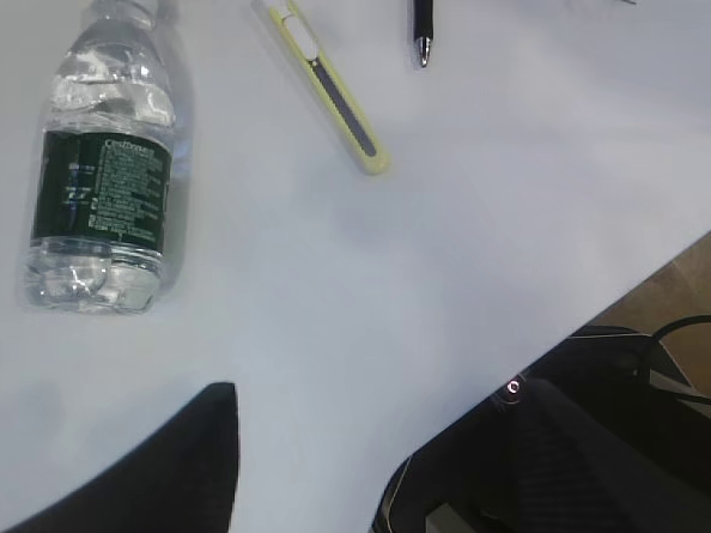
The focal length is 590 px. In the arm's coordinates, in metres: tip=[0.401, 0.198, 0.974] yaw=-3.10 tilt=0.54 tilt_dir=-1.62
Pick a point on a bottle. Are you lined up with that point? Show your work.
Bottle: pixel (95, 256)
Going straight down, the gripper lands at: (352, 391)
Error right in the picture ≈ -0.120 m
Error up in the picture ≈ 0.061 m
Picture right, in the arm's axes = (cos(yaw), sin(yaw)) = (cos(-3.10), sin(-3.10)) = (-0.999, -0.042)
Picture up, in the arm's axes = (-sin(yaw), cos(yaw)) = (0.042, -0.999)
Move = error right × picture right + error up × picture up = -0.120 × (-0.999, -0.042) + 0.061 × (0.042, -0.999) = (0.122, -0.056) m
Target = tip + move = (0.401, 0.198) + (0.122, -0.056) = (0.523, 0.142) m
Distance to move = √(0.122² + (-0.056)²) = 0.134 m
Lined up (within 0.02 m)? 0.134 ≥ 0.02, so no
